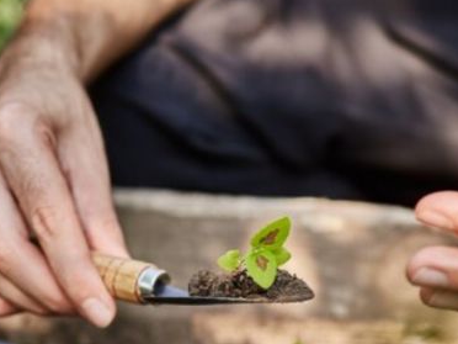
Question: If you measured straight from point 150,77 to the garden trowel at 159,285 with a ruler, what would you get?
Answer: 12.8 inches

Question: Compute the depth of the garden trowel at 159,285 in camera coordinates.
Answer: 29.0 inches

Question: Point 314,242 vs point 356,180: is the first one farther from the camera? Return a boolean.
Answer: false

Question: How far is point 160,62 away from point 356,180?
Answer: 6.3 inches

